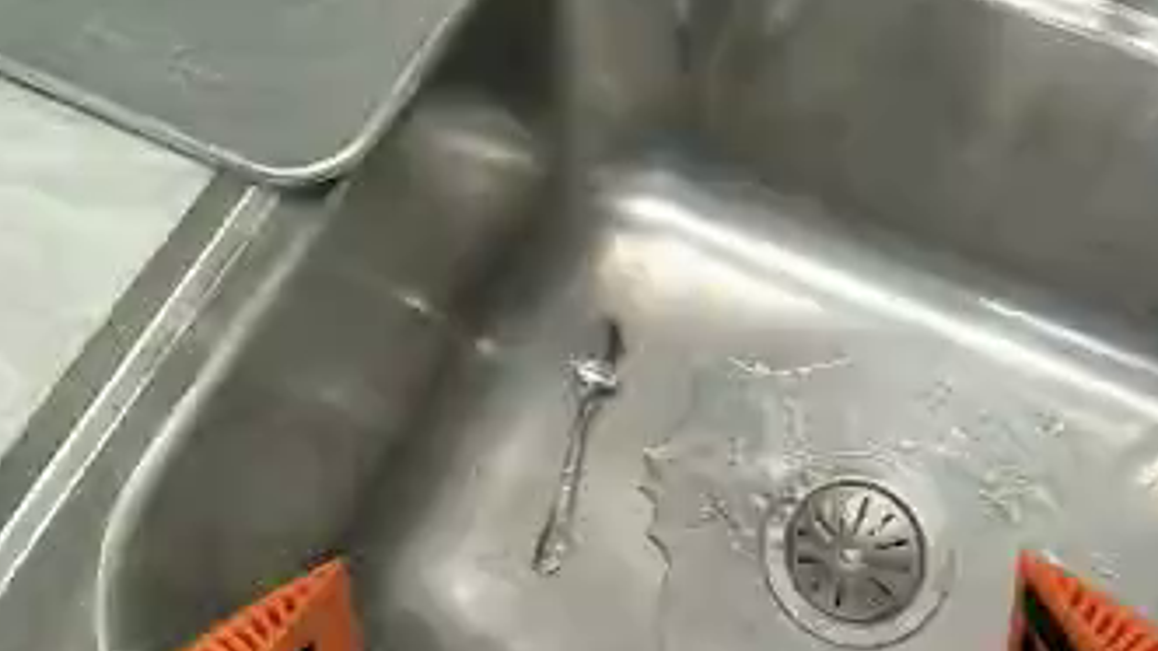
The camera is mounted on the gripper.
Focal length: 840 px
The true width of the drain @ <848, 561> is 9.6 centimetres.
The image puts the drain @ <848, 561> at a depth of 50.1 centimetres.
